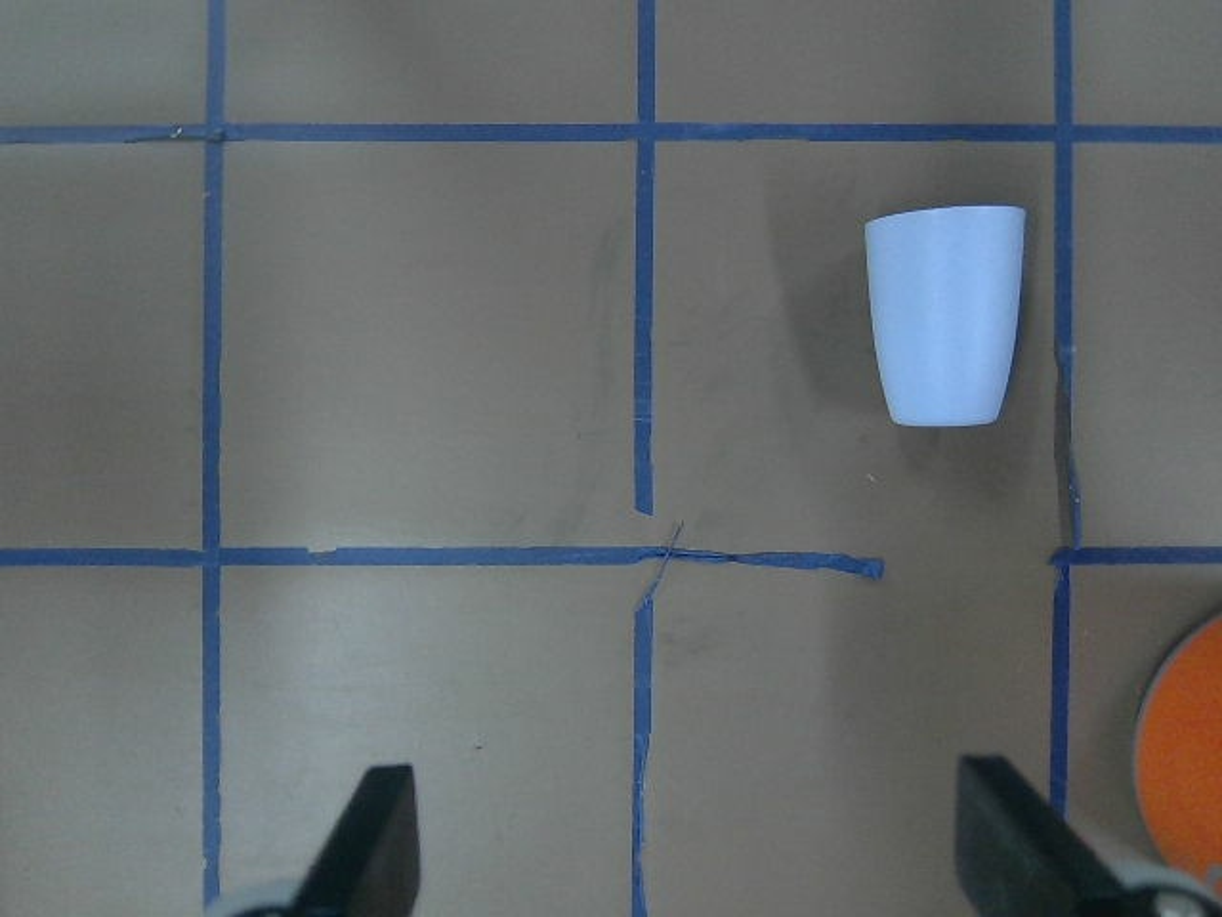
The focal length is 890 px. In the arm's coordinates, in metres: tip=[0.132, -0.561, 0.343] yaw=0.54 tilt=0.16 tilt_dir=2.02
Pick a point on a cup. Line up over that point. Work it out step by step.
Cup: at (944, 266)
Spot straight below the gripper: (634, 593)
Error right in the image ≈ 0.154 m
Error up in the image ≈ 0.164 m
Image right, in the arm's axes = (cos(yaw), sin(yaw)) = (cos(0.54), sin(0.54)) = (0.858, 0.514)
Image up, in the arm's axes = (-sin(yaw), cos(yaw)) = (-0.514, 0.858)
Move = error right × image right + error up × image up = 0.154 × (0.858, 0.514) + 0.164 × (-0.514, 0.858) = (0.048, 0.220) m
Target = tip + move = (0.132, -0.561) + (0.048, 0.220) = (0.180, -0.341) m
Length of the move = √(0.048² + 0.220²) = 0.225 m
Lined up before moving (within 0.02 m)? 0.225 ≥ 0.02, so no
